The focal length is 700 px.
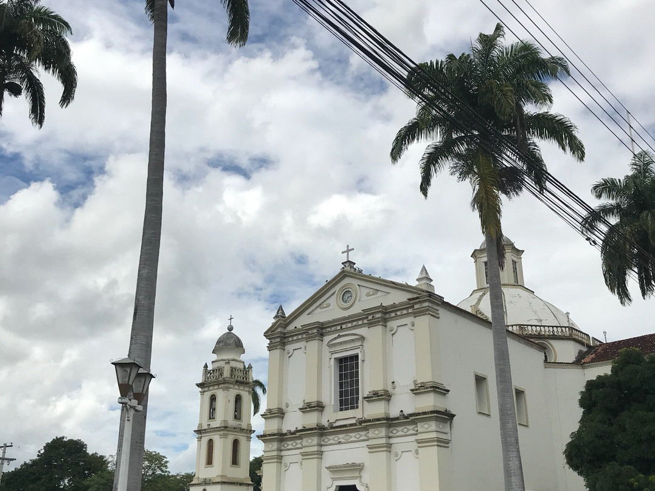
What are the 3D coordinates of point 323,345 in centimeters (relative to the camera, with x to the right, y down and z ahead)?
(-17, 388, 2709)

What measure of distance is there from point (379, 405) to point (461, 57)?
467 inches

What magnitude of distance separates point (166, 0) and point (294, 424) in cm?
1714

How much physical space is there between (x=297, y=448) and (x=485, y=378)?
741cm

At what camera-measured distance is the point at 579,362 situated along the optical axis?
30.2m

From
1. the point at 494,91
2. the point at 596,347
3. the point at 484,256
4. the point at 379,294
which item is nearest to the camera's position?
the point at 494,91

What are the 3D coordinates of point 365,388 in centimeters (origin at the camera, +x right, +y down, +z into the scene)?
(137, 513, 2501)

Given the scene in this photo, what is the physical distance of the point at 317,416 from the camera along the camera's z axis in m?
25.8

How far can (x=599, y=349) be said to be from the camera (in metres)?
31.0

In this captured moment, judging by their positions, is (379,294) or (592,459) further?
(379,294)

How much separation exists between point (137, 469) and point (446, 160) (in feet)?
43.1

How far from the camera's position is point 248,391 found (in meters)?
47.1

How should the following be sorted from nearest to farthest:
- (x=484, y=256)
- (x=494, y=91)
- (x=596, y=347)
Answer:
(x=494, y=91)
(x=596, y=347)
(x=484, y=256)

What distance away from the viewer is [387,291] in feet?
84.5

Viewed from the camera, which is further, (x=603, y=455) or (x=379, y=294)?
(x=379, y=294)

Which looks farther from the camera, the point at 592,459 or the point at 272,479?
the point at 272,479

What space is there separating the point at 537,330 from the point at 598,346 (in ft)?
10.3

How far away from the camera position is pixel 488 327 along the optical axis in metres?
26.8

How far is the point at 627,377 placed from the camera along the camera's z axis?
20.2 meters

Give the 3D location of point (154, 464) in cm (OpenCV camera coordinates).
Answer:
(-1324, 1680, 5351)

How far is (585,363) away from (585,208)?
14.9 meters

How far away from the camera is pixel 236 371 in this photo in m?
47.0

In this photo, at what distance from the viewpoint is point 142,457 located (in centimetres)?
1129
